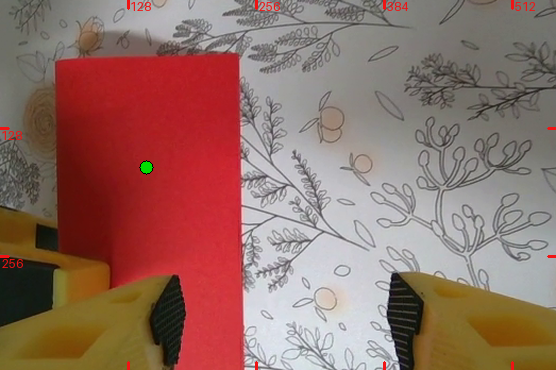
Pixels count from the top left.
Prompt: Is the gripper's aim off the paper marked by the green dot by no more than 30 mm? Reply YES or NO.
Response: NO.

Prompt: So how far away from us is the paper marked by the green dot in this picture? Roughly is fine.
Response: 179 mm.

